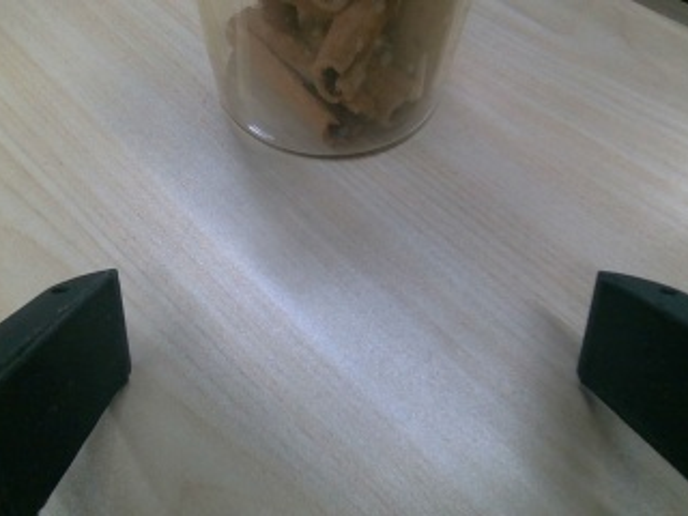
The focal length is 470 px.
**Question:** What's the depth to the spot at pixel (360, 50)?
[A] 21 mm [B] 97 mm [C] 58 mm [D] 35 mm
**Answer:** B

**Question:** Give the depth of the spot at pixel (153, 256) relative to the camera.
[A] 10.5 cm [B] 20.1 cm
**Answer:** A

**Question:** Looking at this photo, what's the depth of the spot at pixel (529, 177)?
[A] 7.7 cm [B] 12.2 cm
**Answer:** B

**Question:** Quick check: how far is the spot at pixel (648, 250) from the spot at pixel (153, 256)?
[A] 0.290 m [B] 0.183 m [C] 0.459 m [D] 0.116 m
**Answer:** D

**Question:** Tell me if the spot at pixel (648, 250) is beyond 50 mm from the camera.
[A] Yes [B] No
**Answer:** A

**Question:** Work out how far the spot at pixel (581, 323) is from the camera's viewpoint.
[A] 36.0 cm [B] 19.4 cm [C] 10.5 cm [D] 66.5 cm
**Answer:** C

